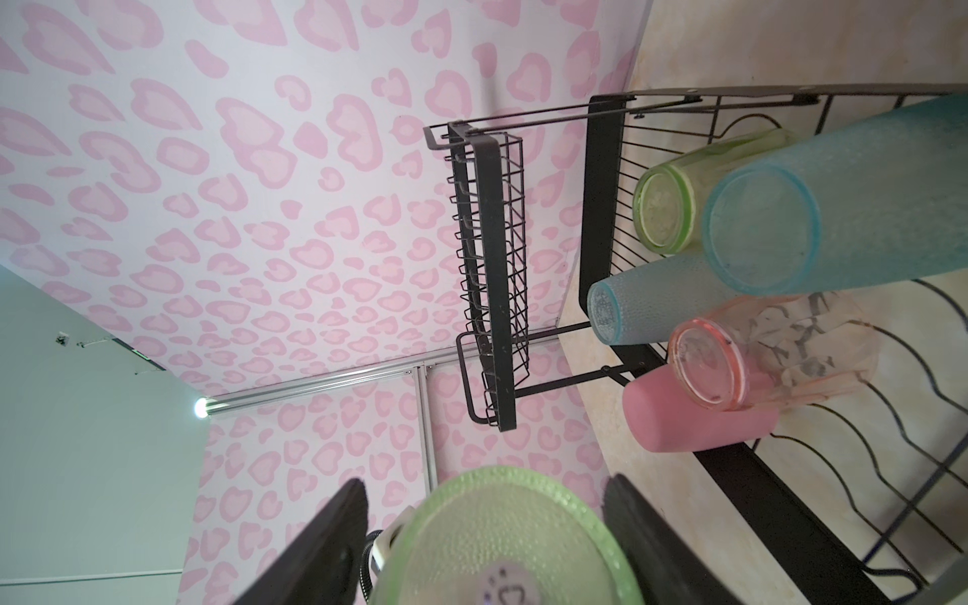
The gap from the gripper tips to the opaque pink cup located at (670, 423) is around ten inches.
Depth aside, aligning with the rack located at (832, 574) needs a move of ten inches right and seven inches down.
